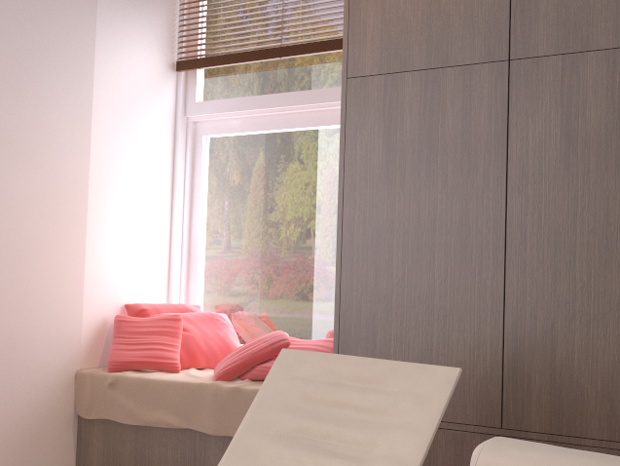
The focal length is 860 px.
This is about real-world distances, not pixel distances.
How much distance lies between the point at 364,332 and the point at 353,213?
47 cm

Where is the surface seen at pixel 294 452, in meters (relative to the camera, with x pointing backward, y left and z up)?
(-2.45, 0.04, -0.62)

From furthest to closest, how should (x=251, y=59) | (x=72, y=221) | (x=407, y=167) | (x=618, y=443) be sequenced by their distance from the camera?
(x=251, y=59) > (x=72, y=221) > (x=407, y=167) > (x=618, y=443)

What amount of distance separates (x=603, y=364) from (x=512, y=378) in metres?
0.32

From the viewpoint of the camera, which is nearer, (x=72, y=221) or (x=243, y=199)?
(x=72, y=221)

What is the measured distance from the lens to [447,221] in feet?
10.5

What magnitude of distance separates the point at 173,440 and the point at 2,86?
69.1 inches

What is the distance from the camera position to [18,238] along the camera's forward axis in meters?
3.96

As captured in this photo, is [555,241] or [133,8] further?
[133,8]

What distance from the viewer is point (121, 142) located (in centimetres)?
440

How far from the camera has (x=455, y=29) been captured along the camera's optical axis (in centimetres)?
323

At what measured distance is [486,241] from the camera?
3105mm

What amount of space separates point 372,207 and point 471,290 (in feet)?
1.71

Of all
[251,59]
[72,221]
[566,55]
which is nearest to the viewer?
[566,55]

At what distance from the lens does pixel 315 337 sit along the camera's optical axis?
431 cm

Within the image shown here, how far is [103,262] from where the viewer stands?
4297mm

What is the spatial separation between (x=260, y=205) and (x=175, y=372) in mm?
1004

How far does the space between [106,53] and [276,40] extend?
861mm

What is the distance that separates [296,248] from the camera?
441cm

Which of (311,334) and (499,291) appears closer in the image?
(499,291)

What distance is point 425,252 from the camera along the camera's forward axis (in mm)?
3230

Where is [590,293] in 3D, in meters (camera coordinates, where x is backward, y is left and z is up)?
(-2.89, -0.95, -0.21)

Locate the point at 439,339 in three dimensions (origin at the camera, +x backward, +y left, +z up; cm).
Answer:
(-318, -48, -39)
